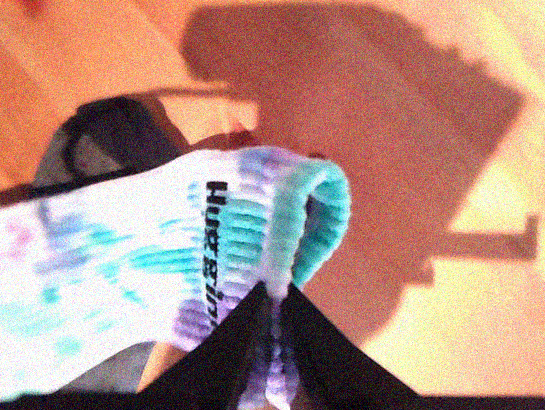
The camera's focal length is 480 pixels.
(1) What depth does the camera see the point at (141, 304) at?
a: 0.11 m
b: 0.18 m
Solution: b
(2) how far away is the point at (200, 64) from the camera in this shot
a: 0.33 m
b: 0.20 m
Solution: b
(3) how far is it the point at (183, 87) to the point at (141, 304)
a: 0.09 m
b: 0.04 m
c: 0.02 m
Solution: a
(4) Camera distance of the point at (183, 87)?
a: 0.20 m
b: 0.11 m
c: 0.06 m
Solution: a
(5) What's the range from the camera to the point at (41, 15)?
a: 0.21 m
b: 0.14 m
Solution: a
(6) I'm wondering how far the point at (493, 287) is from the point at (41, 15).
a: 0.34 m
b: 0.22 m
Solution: b
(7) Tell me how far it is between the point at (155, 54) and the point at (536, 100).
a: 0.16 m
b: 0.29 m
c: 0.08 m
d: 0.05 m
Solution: a
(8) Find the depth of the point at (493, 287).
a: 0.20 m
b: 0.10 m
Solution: a
